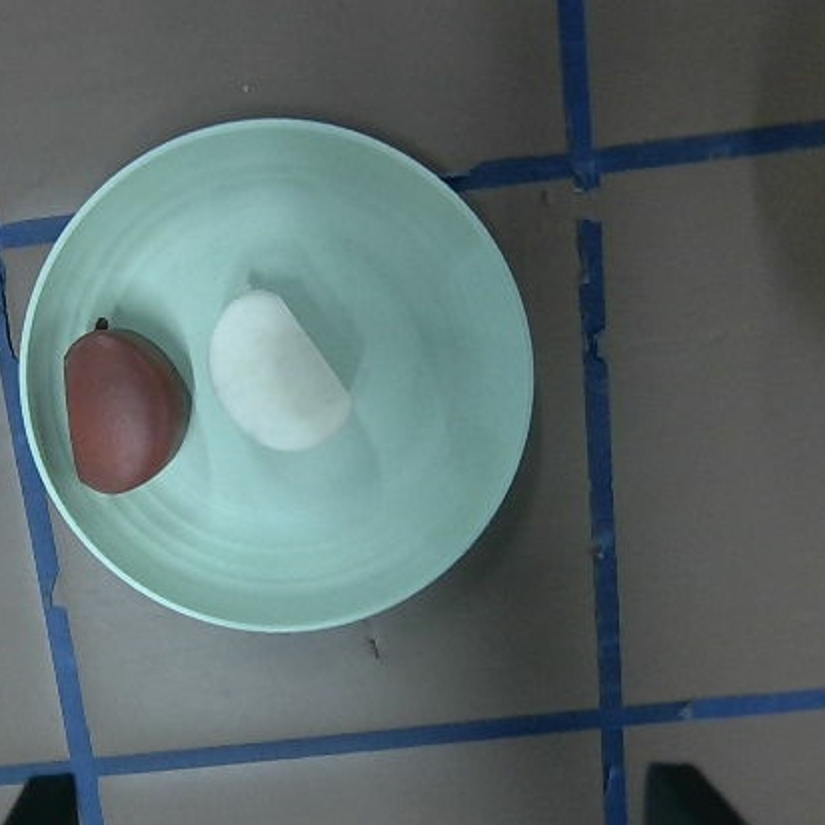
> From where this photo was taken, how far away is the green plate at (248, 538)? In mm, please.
396 mm
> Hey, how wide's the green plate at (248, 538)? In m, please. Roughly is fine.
0.20 m
